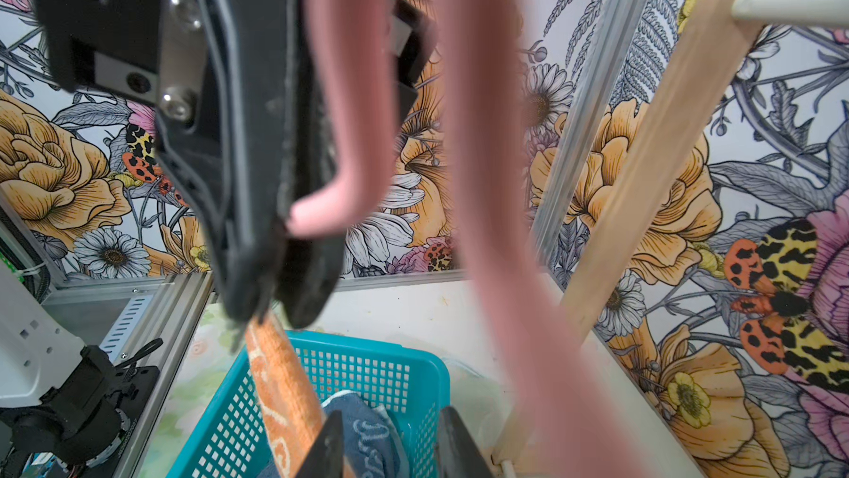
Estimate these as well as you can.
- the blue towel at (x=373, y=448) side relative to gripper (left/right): Left
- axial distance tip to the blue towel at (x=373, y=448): 17.4 cm
